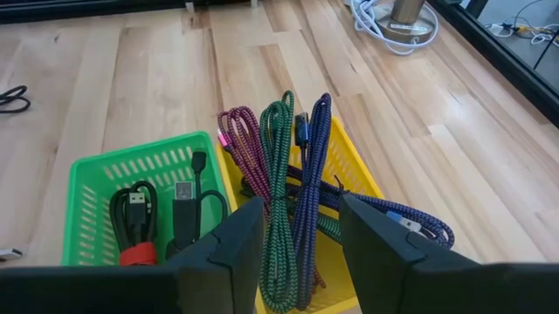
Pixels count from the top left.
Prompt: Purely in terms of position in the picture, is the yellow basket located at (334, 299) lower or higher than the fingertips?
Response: In the picture, the yellow basket located at (334, 299) appears lower than the fingertips.

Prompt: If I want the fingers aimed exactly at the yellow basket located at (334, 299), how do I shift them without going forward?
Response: Slide 0.029 meters right and 0.103 meters down.

